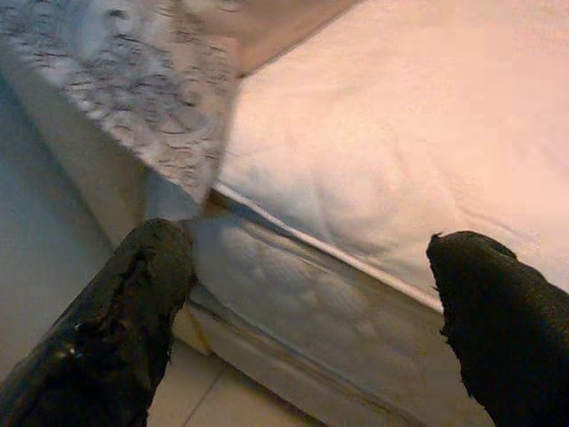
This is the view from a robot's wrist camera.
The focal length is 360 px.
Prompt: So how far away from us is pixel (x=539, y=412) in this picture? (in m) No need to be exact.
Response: I'd say 0.06 m.

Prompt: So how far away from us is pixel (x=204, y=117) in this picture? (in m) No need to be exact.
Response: I'd say 0.36 m.

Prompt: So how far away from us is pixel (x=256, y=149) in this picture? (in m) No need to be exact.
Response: I'd say 0.39 m.

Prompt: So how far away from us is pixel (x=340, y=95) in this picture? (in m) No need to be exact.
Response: I'd say 0.44 m.

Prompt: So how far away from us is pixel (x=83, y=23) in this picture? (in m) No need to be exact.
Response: I'd say 0.28 m.

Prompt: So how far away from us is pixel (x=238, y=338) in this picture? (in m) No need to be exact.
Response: I'd say 0.62 m.

